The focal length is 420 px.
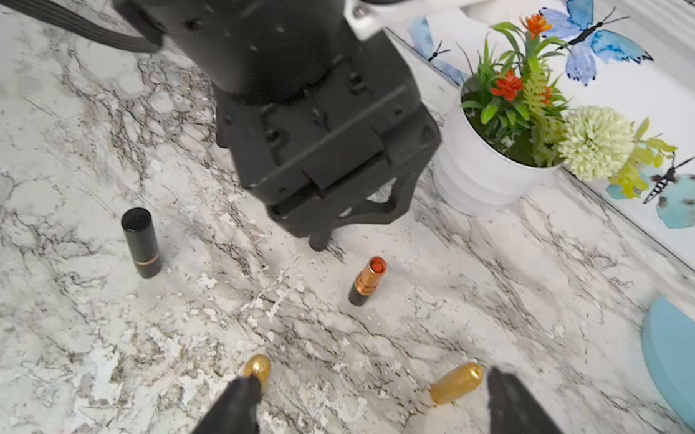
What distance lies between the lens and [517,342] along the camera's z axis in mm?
427

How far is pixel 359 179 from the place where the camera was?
6.12 inches

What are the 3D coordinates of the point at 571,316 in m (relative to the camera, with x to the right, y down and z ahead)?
(0.243, 0.098, 0.460)

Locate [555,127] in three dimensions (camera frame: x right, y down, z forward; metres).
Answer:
(0.193, -0.079, 0.375)

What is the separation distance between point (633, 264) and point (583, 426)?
0.222 m

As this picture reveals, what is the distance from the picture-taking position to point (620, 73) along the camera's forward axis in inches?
19.47

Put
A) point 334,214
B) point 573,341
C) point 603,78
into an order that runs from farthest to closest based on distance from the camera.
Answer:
point 603,78 → point 573,341 → point 334,214

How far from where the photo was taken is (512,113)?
370 millimetres

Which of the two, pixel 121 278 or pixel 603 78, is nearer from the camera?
pixel 121 278

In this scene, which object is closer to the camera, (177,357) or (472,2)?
(472,2)

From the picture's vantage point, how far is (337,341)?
0.383m

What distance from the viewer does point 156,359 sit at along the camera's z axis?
34.1 cm

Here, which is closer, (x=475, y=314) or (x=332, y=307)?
(x=332, y=307)

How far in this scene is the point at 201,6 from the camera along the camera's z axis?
0.098 metres

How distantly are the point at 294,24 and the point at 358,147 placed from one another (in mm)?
47

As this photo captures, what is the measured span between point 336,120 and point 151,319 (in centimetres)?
28.5

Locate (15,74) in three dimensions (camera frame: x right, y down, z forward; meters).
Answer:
(-0.339, -0.138, 0.427)

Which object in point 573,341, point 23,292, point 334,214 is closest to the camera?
point 334,214

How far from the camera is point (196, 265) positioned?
38.2cm

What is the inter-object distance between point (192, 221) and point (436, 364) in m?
0.256

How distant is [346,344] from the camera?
1.258 feet

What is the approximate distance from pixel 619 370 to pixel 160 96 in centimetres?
55.9

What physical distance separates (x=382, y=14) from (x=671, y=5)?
480 millimetres
